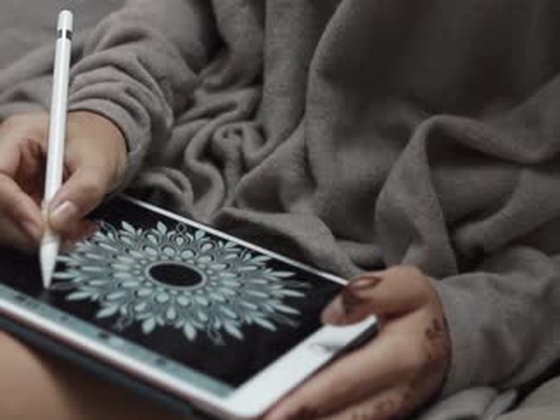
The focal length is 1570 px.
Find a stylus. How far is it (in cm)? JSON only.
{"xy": [54, 142], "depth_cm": 89.8}
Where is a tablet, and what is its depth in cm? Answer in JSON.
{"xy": [146, 303], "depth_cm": 83.9}
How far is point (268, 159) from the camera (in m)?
0.988
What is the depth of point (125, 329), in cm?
81.2
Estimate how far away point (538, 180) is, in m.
0.907
